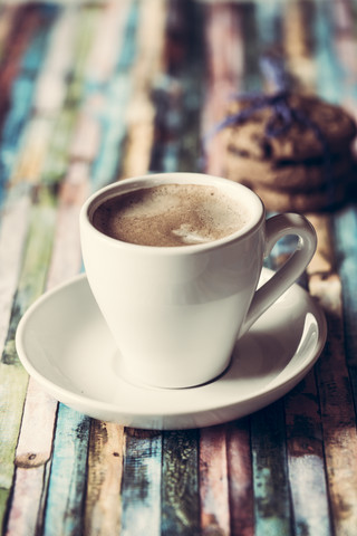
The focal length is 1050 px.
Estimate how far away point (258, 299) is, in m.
0.41
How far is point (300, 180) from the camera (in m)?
0.54
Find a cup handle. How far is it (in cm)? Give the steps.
Pixel: (290, 265)
Opposite edges: (241, 334), (302, 216)
Span in the image = sqrt((302 - 241)^2 + (334 - 216)^2) = 133 px
True span ≈ 5.2 cm
Distance = focal length * true span / span in the image = 1050 * 5.2 / 133 = 41.1 cm
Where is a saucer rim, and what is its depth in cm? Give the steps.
Pixel: (167, 413)
Opposite edges: (27, 371), (315, 362)
Span in the image = sqrt((315 - 27)^2 + (371 - 362)^2) = 288 px
True span ≈ 10.2 cm
Distance = focal length * true span / span in the image = 1050 * 10.2 / 288 = 37.2 cm
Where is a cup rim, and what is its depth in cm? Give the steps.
Pixel: (173, 179)
Opposite edges: (81, 208), (264, 210)
Span in the image = sqrt((264 - 81)^2 + (210 - 208)^2) = 183 px
True span ≈ 7.1 cm
Distance = focal length * true span / span in the image = 1050 * 7.1 / 183 = 40.7 cm
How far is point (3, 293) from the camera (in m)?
0.49
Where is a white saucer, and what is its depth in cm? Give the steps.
Pixel: (103, 388)
Opposite edges: (20, 359), (312, 363)
Span in the image = sqrt((312 - 20)^2 + (363 - 359)^2) = 292 px
True span ≈ 11.2 cm
Distance = focal length * true span / span in the image = 1050 * 11.2 / 292 = 40.3 cm
